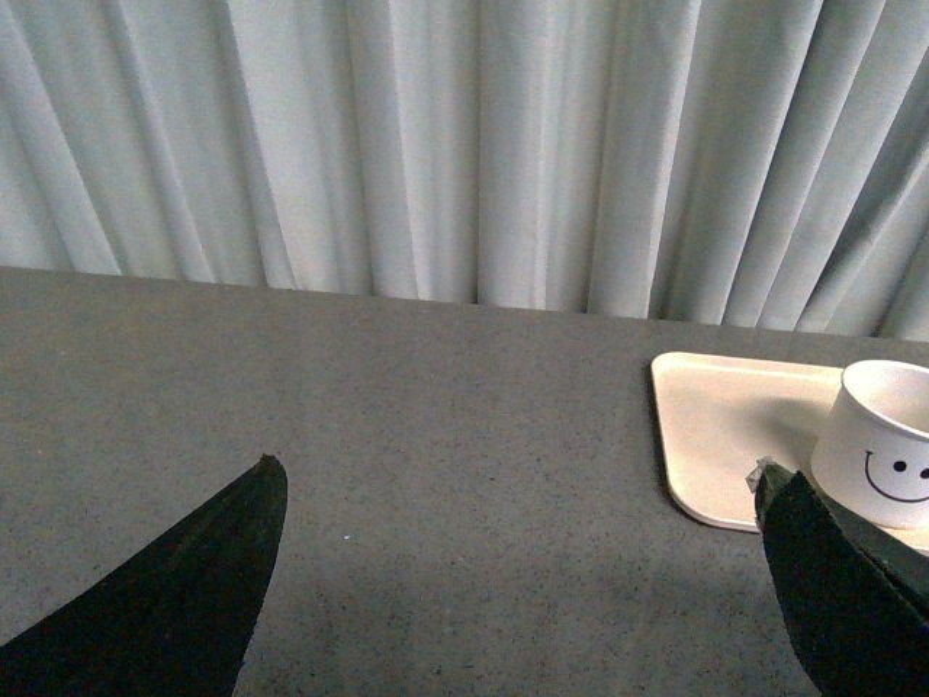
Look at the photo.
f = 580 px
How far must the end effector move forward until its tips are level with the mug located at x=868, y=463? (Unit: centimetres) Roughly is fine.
21 centimetres
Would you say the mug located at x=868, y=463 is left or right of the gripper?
right
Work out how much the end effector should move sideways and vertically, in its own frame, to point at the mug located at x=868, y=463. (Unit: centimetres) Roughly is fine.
right 25 centimetres, then down 18 centimetres
